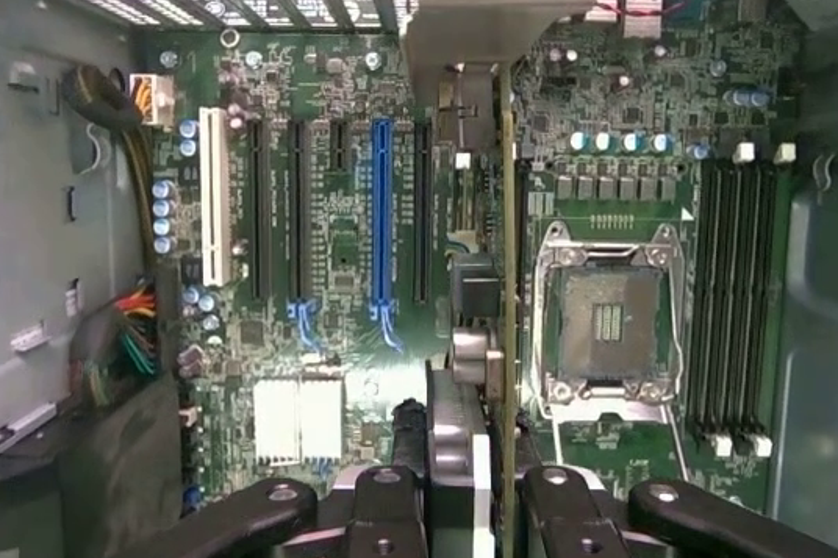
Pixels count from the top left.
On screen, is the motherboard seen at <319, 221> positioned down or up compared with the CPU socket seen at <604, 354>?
Up.
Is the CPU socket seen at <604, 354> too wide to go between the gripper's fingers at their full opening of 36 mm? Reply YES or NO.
YES.
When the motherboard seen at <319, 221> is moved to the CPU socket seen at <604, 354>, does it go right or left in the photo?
Right.
